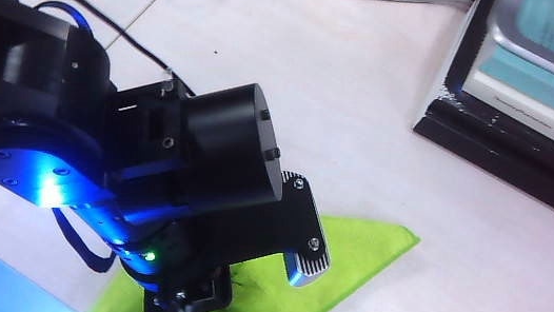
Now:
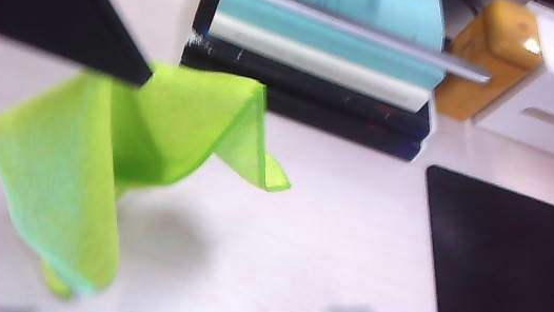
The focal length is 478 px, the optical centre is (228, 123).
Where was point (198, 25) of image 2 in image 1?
[450, 82]
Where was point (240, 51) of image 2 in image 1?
[497, 113]
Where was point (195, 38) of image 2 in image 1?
[445, 96]
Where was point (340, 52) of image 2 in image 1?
out of view
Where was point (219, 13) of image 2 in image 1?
[479, 71]
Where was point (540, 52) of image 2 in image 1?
out of view
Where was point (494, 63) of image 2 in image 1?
out of view
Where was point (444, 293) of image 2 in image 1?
out of view
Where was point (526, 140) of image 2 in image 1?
out of view
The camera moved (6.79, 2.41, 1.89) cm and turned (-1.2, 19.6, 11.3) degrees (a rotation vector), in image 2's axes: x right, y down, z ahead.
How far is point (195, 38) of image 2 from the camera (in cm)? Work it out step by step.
In image 1: (445, 96)
Lens distortion: small
Corrected for the turn = (445, 96) rotated by (1.2, -19.6, -11.3) degrees = (260, 65)
Shift in x = 260 − 195 = 65 px
Pixels from centre = 260 − 228 = 32 px
Depth = (focal length × move right − pixels from centre × move ahead) ÷ shift = (478 × 6.79 − 32 × 1.89) ÷ 65 = (3245.62 − 60.48) ÷ 65 = 3185.14 ÷ 65 = 49.0 cm
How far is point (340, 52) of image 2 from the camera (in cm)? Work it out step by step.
In image 1: out of view, so can't triangulate
Estimated depth ≈ 50.9 cm
